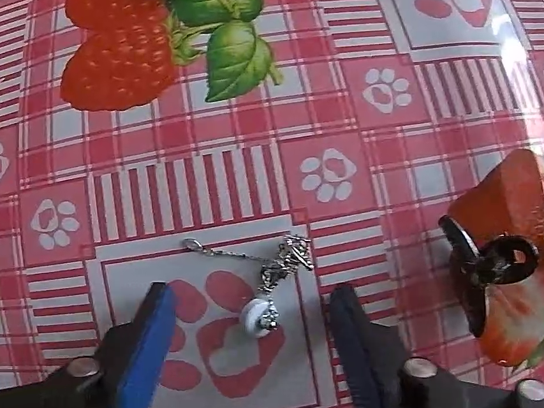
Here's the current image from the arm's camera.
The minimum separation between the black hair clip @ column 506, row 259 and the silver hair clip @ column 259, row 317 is 4.3 cm.
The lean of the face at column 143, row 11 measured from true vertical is 90 degrees.
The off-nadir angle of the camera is 9 degrees.
